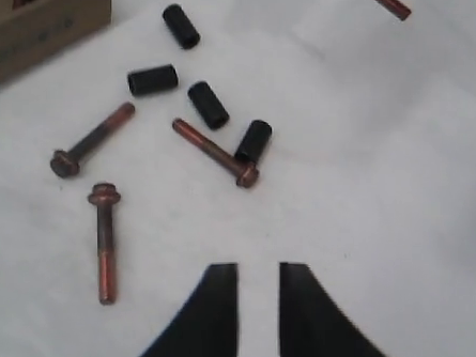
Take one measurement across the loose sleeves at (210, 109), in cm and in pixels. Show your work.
True span ≈ 3.8 cm
Endpoints: (193, 86), (223, 126)
Span in pixels = √((223 − 193)² + (126 − 86)²) = 50 px
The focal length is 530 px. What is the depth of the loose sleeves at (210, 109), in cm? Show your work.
Depth = focal length × true span / span in pixels = 530 × 3.8 / 50 = 40.3 cm
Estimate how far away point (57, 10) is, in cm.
37.5
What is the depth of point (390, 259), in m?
0.378
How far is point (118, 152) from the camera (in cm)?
37.7
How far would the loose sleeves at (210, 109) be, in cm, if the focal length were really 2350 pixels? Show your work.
Depth = focal length × true span / span in pixels = 2350 × 3.8 / 50 = 178.6 cm
